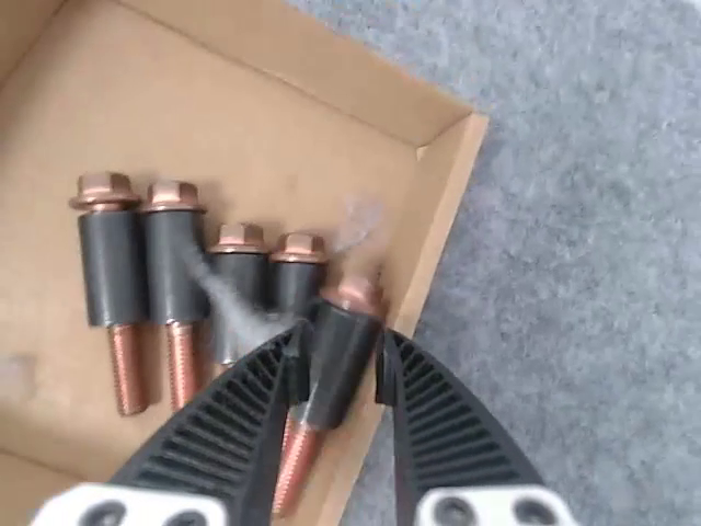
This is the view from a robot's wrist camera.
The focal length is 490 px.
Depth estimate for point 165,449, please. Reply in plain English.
Measured from the camera, point 165,449 is 0.09m away.

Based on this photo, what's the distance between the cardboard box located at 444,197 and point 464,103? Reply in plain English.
The estimated distance from point 464,103 to the cardboard box located at 444,197 is 0.03m.

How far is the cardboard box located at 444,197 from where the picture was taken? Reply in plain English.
The distance between the lens and the cardboard box located at 444,197 is 0.15m.

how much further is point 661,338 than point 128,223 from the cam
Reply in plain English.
How much farther point 661,338 is than point 128,223 from the camera: 0.05m.

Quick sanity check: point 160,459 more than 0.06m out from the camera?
yes

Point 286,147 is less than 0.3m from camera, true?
yes

